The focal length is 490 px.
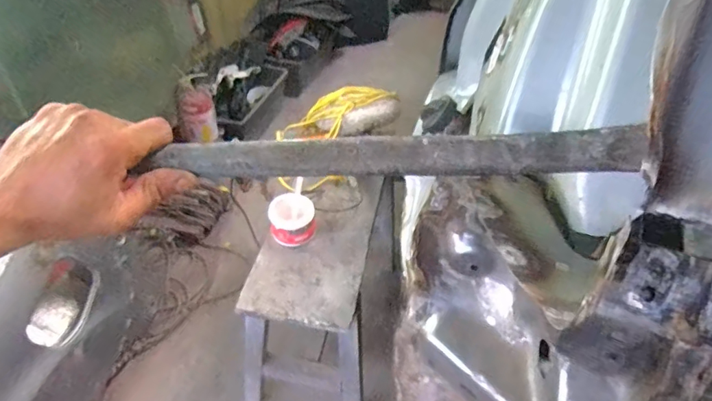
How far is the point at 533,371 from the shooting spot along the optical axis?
1.529ft

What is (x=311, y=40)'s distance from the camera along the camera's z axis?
2713 mm

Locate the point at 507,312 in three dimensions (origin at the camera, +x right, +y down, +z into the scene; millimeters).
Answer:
(154, 114, 500)

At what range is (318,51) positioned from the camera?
109.16 inches

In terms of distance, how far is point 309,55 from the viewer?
2.69 meters

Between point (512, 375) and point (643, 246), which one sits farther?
point (512, 375)

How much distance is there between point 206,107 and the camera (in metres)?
2.12

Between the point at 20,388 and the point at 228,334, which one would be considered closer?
the point at 20,388

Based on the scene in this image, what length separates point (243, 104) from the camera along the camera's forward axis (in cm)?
240.2

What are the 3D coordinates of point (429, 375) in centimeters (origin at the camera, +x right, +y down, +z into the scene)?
(8.1, 19.4, 54.7)

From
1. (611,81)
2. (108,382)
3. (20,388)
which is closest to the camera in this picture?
(611,81)

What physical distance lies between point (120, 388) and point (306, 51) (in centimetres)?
185.3

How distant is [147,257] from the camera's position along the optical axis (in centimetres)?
186.9

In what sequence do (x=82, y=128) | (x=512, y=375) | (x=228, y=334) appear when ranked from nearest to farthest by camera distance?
(x=82, y=128) → (x=512, y=375) → (x=228, y=334)

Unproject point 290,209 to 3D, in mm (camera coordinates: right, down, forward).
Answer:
(-160, 23, 1204)

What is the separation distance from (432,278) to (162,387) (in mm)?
1339

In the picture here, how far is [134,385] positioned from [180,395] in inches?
5.75

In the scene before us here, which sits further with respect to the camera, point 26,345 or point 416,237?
point 26,345

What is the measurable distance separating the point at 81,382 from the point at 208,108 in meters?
1.18

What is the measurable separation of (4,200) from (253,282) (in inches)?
31.21

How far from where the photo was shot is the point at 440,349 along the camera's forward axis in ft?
1.68

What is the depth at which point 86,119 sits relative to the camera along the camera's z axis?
13.05 inches

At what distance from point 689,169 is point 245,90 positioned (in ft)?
7.36
